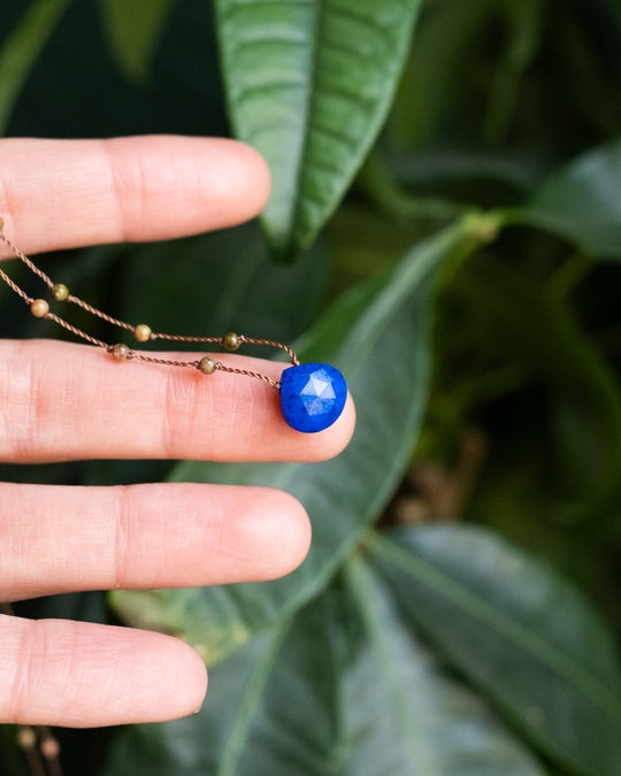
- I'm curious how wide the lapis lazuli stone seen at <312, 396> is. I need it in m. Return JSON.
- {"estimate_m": 0.010}
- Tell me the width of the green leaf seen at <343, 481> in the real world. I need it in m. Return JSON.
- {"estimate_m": 0.032}
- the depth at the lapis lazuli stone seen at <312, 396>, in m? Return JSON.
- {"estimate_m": 0.164}
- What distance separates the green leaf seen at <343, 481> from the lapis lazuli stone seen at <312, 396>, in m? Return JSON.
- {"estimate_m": 0.021}
